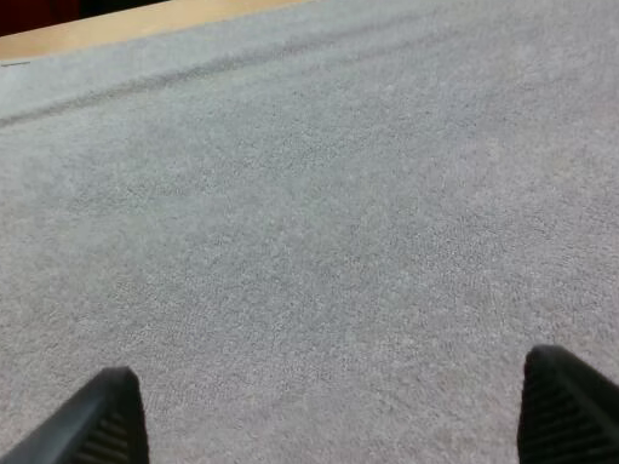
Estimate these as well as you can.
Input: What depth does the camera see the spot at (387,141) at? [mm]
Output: It's about 499mm away.
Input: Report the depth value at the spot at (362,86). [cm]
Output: 54.7cm from the camera.
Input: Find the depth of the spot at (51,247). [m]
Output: 0.465m, roughly.
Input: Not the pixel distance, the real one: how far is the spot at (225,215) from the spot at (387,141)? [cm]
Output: That's roughly 12.1cm.
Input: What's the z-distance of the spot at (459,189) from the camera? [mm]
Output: 457mm or so.
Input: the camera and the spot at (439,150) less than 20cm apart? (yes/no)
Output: no
